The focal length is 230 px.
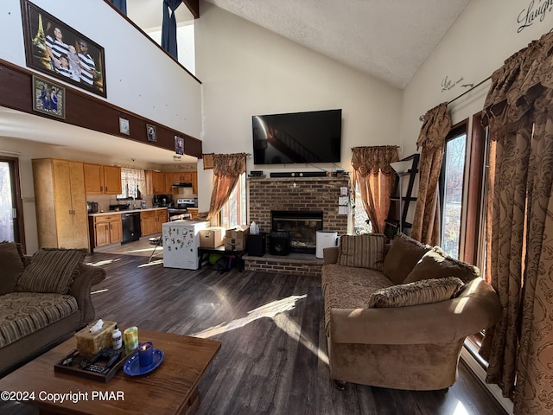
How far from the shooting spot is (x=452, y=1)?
2061 mm

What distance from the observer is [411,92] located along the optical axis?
3.44 metres

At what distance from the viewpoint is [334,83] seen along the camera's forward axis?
407 centimetres

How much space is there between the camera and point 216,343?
5.04 feet

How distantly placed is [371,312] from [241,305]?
72.1 inches

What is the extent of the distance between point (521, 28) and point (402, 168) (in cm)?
184

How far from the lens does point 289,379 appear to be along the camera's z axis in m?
1.70

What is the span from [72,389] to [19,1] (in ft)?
9.46

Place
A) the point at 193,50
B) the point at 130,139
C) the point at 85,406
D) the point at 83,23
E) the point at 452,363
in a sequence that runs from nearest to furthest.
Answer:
the point at 85,406, the point at 452,363, the point at 83,23, the point at 130,139, the point at 193,50

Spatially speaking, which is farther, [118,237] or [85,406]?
[118,237]

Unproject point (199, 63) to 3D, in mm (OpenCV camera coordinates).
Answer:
(-1527, -2841, 4574)

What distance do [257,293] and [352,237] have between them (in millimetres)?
1487

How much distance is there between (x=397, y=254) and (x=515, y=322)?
118cm

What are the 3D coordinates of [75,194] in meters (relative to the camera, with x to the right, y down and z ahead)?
(-4.20, -0.28, 4.84)

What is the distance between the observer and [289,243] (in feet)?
14.0

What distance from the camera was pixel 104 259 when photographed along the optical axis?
472 cm

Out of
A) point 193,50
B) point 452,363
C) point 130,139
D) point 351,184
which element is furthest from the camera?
point 193,50

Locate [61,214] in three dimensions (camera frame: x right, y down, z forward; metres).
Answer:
(-4.22, 0.14, 4.55)

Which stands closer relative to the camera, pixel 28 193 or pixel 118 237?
pixel 28 193

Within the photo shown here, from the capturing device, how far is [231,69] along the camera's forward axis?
175 inches

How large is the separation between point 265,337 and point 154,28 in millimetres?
6148

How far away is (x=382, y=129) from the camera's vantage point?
398 centimetres
